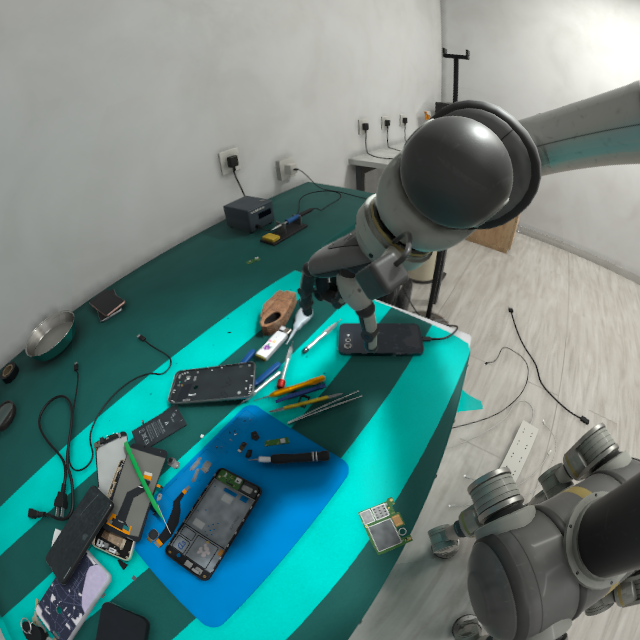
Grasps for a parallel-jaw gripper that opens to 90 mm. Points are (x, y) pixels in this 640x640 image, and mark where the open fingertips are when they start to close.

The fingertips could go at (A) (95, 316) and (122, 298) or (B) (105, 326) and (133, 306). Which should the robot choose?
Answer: A

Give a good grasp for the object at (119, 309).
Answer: [[95, 315], [120, 296]]

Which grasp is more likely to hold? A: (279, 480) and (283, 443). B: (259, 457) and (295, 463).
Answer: A

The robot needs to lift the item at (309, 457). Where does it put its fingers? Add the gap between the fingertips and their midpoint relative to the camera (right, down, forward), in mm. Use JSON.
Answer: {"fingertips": [[294, 449], [294, 471]], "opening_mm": 34, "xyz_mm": [-35, 192, 401]}

